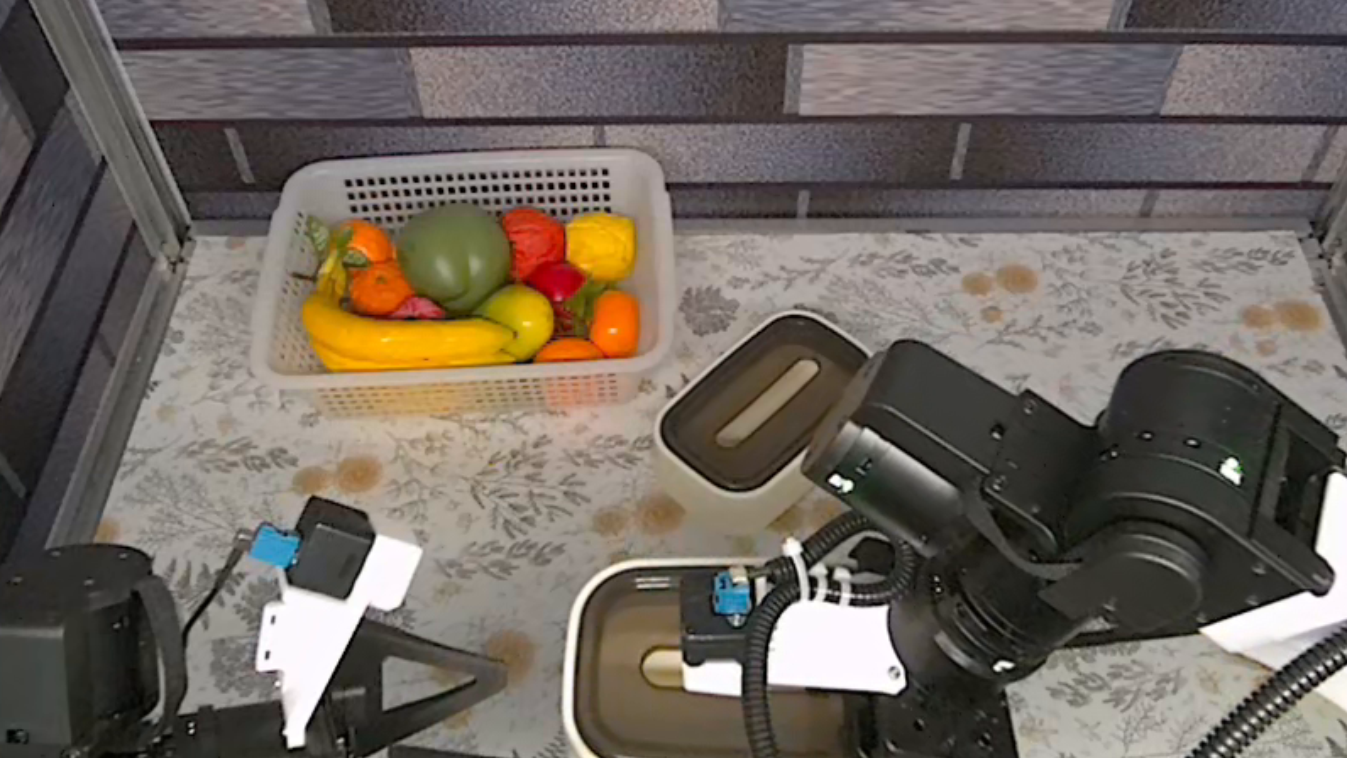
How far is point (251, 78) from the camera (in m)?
1.136
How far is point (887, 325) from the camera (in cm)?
116.1
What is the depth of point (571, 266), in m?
1.138
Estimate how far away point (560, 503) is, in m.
1.034
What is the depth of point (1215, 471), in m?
0.381
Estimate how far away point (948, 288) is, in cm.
118.7
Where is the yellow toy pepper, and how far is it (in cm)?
(599, 244), 113.7 cm
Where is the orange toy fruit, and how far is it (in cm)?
(616, 320), 108.9 cm
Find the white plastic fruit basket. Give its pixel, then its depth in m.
(630, 181), 1.154 m
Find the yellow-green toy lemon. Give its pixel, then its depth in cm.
(525, 312), 104.4 cm
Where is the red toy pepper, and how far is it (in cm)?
(535, 239), 113.4 cm
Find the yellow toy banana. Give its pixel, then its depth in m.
(344, 339), 1.014 m
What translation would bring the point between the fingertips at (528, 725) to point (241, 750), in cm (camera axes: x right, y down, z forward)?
-10.6, -1.1, -6.7
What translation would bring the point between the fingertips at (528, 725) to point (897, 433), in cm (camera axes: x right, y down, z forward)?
14.7, -14.2, -12.6
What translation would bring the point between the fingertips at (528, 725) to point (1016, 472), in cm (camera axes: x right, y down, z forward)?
18.8, -12.9, -12.8
